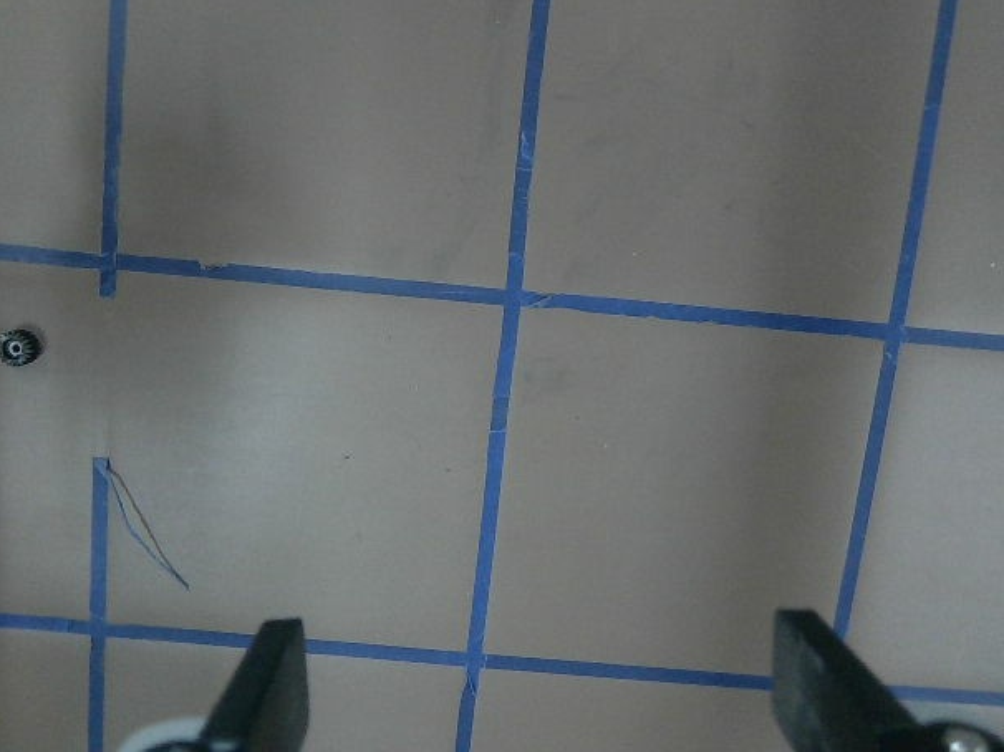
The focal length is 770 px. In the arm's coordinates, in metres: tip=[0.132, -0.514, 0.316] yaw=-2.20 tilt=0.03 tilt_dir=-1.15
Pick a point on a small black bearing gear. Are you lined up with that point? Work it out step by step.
Small black bearing gear: pixel (19, 347)
Where the gripper would land: (490, 404)
Gap right in the picture ≈ -0.287 m
Gap up in the picture ≈ 0.045 m
Picture right, in the arm's axes = (cos(yaw), sin(yaw)) = (cos(-2.20), sin(-2.20)) = (-0.589, -0.808)
Picture up, in the arm's axes = (-sin(yaw), cos(yaw)) = (0.808, -0.589)
Move = gap right * picture right + gap up * picture up = -0.287 * (-0.589, -0.808) + 0.045 * (0.808, -0.589) = (0.205, 0.205) m
Target = tip + move = (0.132, -0.514) + (0.205, 0.205) = (0.337, -0.309) m
Distance to move = sqrt(0.205^2 + 0.205^2) = 0.290 m
Lined up (within 0.02 m)? 0.290 >= 0.02, so no
